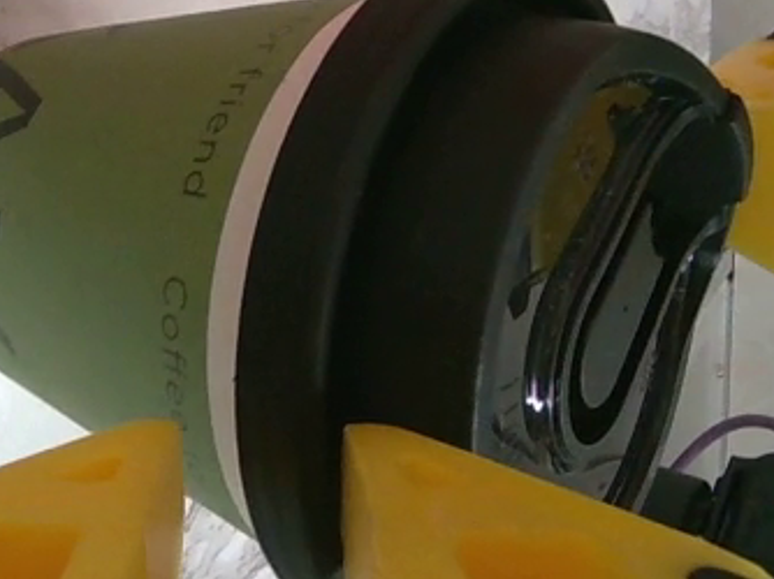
To center on the black lid located at (x=443, y=260), the arm must translate right.
From the fingertips, the distance to the olive-green paper cup located at (x=107, y=225) comes to 1.4 in.
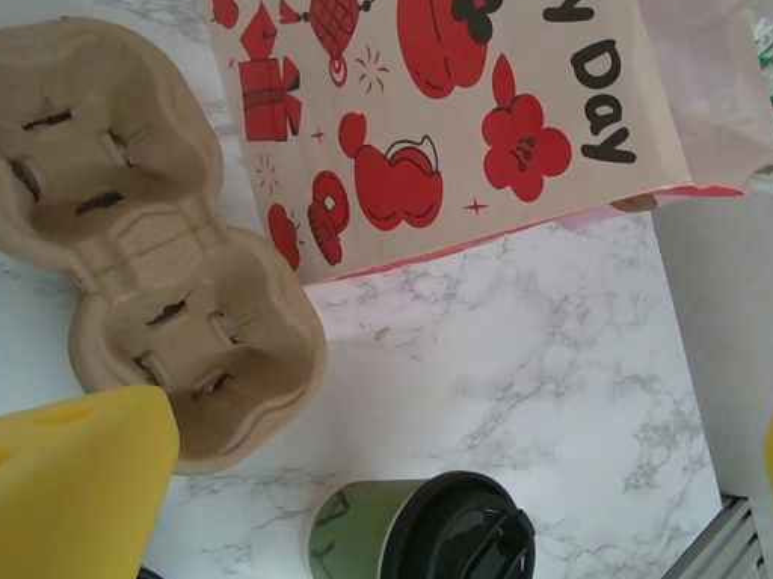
To center on the coffee located at (x=423, y=543), the arm must translate left.
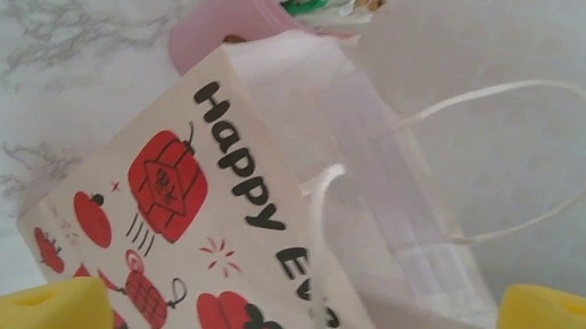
To center on the printed bag located at (x=213, y=282), the arm must translate left.
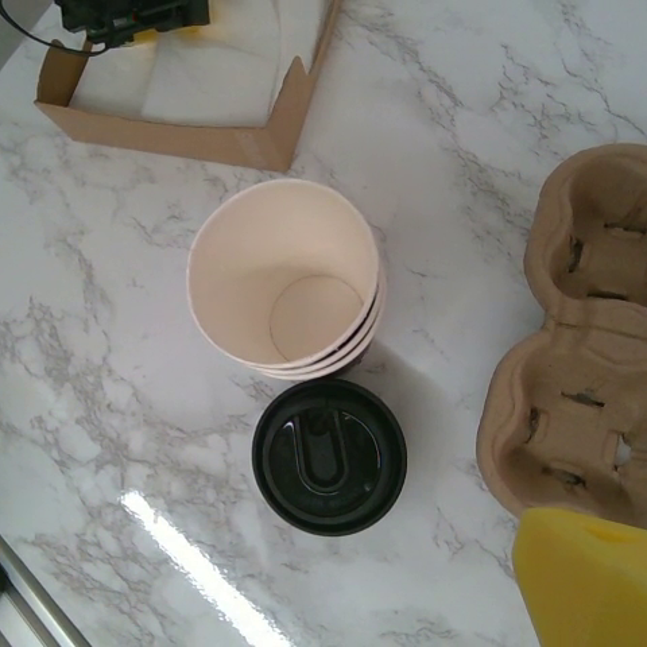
To center on the takeout coffee located at (x=330, y=457), the arm must translate right.
